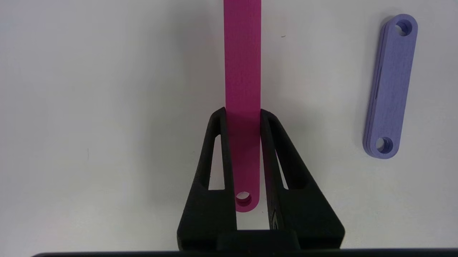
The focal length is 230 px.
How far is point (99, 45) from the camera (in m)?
0.145
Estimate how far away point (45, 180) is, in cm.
14.3
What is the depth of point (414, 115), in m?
0.144
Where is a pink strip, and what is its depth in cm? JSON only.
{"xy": [242, 10], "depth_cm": 10.5}
